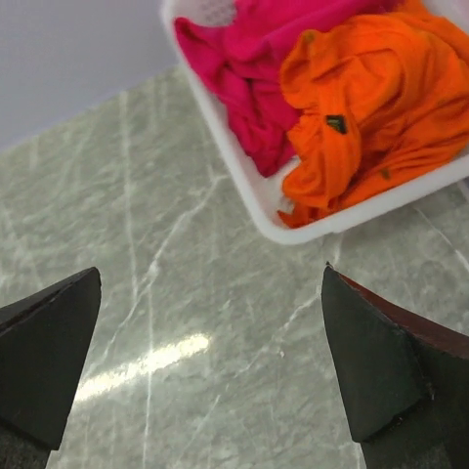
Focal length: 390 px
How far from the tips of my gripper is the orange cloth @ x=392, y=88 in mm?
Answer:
265
